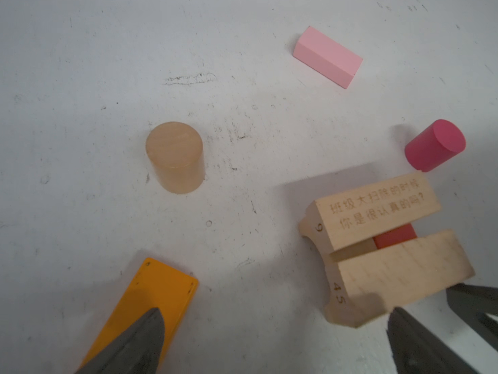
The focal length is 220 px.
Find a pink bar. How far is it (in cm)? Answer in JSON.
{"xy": [326, 57], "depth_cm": 21.1}
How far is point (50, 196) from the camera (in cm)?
12.6
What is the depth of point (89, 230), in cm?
12.4
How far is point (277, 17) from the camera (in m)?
0.24
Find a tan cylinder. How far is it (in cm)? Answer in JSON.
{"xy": [175, 156], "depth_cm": 12.0}
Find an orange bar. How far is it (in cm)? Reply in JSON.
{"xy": [160, 295], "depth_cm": 10.7}
